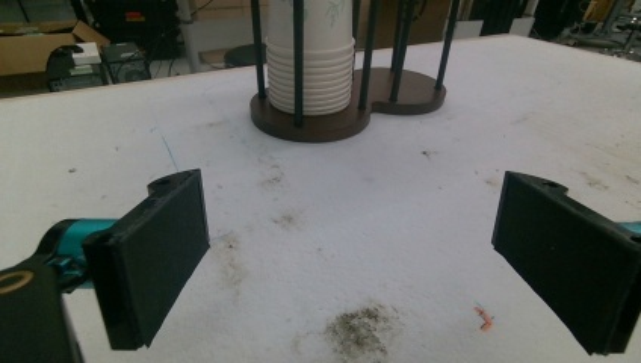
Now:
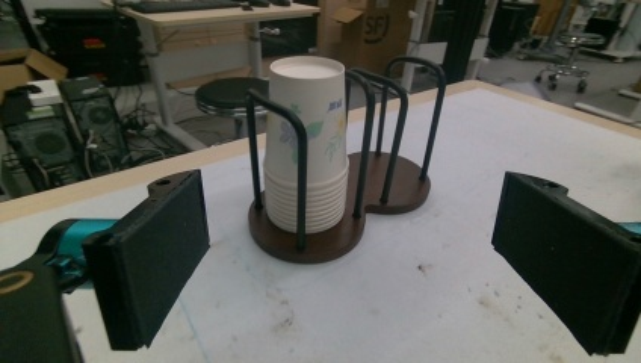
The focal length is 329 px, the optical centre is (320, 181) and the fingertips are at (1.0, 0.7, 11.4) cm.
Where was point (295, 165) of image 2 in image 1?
[291, 25]
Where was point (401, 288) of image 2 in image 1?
[401, 165]
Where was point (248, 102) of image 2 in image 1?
out of view
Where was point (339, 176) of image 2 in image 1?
[343, 48]
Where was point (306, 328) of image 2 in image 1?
[293, 185]
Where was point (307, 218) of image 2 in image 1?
[305, 95]
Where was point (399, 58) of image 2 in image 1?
out of view
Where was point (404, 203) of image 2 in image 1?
[416, 102]
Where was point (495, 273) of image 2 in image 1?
[507, 162]
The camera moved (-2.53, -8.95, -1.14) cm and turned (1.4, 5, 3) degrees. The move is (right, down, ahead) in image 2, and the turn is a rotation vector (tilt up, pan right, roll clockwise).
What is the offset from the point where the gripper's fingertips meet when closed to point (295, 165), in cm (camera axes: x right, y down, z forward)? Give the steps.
Match in image 1: (291, 25)
Lens distortion: small
Corrected for the turn = (291, 25) rotated by (-1.4, -5, -3) degrees = (254, 35)
Parallax in y = 35 - 165 = -130 px
Pixels from centre = 35 - 181 = -146 px
Depth = (focal length * move down - pixels from centre * move ahead) / parallax = (329 * (-8.95) - (-146) * (-1.14)) / (-130) = (-2944.55 - 166.44) / (-130) = -3110.99 / (-130) = 23.9 cm
Right of the camera = (x - centre x) * depth / focal length = (295 - 320) * 23.9 / 329 = -1.8 cm
Down from the camera = (y - centre y) * depth / focal length = (165 - 181) * 23.9 / 329 = -1.2 cm
From the fingertips = (right, down, depth) - fingertips = (-1.8, -1.2, 23.9) - (1.0, 0.7, 11.4) = (-2.8, -1.9, 12.5) cm
Is that point where the fingertips would close? no
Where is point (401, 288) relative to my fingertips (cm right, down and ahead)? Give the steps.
Match in image 1: (401, 165)
Lens distortion: small
Corrected for the turn = (401, 165) rotated by (-1.4, -5, -3) degrees = (370, 170)
Parallax in y = 170 - 288 = -118 px
Pixels from centre = 170 - 181 = -11 px
Depth = (focal length * move down - pixels from centre * move ahead) / parallax = (329 * (-8.95) - (-11) * (-1.14)) / (-118) = (-2944.55 - 12.54) / (-118) = -2957.09 / (-118) = 25.1 cm
Right of the camera = (x - centre x) * depth / focal length = (401 - 320) * 25.1 / 329 = 6.2 cm
Down from the camera = (y - centre y) * depth / focal length = (288 - 181) * 25.1 / 329 = 8.2 cm
From the fingertips = (right, down, depth) - fingertips = (6.2, 8.2, 25.1) - (1.0, 0.7, 11.4) = (5.2, 7.5, 13.7) cm
Is that point where the fingertips would close? no
